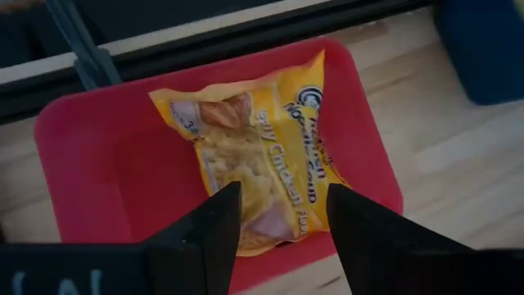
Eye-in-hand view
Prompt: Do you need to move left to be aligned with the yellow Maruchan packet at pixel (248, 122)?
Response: yes

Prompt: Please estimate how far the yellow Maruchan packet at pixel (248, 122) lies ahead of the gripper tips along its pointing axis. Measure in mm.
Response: 52 millimetres

